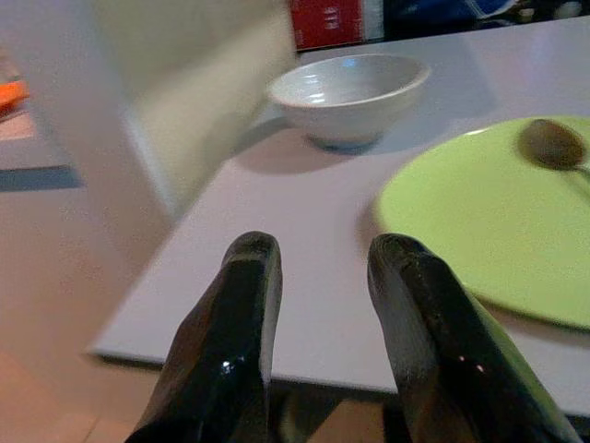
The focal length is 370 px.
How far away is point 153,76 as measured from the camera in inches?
13.74

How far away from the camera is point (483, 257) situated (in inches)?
8.57

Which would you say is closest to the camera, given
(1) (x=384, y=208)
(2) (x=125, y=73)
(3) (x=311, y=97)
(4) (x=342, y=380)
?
(4) (x=342, y=380)

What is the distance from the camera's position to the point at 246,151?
411mm

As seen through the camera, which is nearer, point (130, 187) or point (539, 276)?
point (539, 276)

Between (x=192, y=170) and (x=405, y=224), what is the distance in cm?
25.4

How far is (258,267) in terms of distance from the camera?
76mm

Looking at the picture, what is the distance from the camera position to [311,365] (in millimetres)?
189

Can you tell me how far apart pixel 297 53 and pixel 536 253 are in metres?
0.706

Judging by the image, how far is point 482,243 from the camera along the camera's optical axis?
0.750ft

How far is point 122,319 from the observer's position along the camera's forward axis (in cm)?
23.9

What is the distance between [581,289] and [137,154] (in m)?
0.331

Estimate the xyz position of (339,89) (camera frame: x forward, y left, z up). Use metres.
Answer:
(0.422, -0.051, 0.146)

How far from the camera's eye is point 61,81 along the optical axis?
301 millimetres

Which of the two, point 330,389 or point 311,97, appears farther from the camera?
point 311,97

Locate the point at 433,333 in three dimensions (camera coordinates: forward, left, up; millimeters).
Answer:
(61, -23, -19)

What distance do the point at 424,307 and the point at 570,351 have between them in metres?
0.154

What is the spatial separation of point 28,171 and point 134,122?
16.8 centimetres

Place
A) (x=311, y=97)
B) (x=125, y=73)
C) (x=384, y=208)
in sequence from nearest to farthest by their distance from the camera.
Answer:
(x=384, y=208), (x=125, y=73), (x=311, y=97)

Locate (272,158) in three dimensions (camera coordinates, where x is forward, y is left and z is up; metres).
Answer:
(0.387, 0.023, 0.062)

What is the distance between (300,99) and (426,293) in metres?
0.363

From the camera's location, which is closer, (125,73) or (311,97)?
(125,73)

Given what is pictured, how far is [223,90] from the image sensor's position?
482mm
